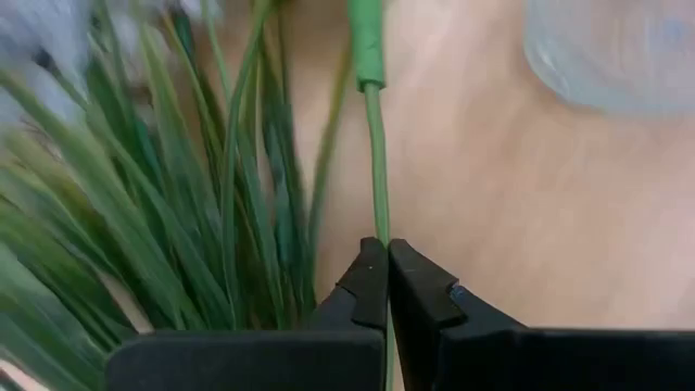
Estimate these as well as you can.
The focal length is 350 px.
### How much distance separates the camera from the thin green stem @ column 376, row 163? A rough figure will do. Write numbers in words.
Eleven centimetres.

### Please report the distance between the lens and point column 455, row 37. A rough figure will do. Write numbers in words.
Twelve centimetres.

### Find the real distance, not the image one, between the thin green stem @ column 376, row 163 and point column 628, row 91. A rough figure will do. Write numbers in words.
Nine centimetres.

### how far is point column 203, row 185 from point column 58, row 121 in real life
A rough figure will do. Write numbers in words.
Five centimetres.

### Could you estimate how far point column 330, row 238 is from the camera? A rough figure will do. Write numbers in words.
Twelve centimetres.

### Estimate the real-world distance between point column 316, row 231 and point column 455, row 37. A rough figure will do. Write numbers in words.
Eight centimetres.

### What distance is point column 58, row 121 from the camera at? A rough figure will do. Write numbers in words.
Twelve centimetres.

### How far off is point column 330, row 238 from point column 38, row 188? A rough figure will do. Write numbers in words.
Ten centimetres.

